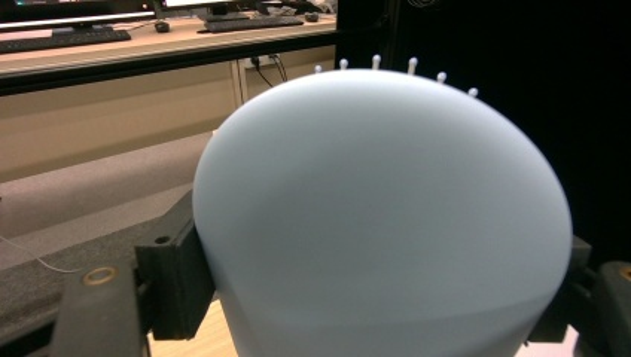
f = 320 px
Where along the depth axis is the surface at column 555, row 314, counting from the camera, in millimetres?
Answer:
76 mm
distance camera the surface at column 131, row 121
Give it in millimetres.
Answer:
1317 mm
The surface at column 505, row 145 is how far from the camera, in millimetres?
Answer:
60 mm
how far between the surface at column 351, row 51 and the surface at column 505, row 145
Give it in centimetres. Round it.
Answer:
140 cm
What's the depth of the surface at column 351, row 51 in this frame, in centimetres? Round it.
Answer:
135 cm
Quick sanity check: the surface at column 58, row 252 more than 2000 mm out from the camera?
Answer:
no
